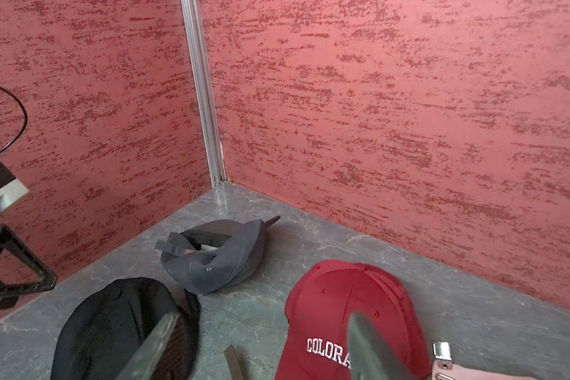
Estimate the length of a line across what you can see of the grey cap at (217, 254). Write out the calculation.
True size: about 16.9 cm
Edge pixels: (165, 270), (265, 241)
Size in the image = sqrt((265 - 165)^2 + (270 - 241)^2) = 104 px
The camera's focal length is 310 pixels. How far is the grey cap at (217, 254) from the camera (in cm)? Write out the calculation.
Depth = focal length * true size / size in the image = 310 * 16.9 / 104 = 50.4 cm
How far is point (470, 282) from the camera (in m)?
0.53
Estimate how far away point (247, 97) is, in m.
0.78
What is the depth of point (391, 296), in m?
0.40
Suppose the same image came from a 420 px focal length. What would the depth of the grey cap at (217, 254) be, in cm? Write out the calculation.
Depth = focal length * true size / size in the image = 420 * 16.9 / 104 = 68.2 cm
